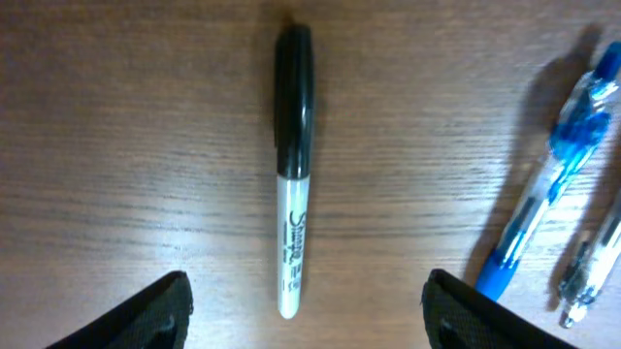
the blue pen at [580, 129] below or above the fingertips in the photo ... Above.
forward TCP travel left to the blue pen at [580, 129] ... 1.2 inches.
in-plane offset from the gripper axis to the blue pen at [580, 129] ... 3.6 inches to the right, 1.6 inches up.
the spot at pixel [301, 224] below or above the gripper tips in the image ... Above.
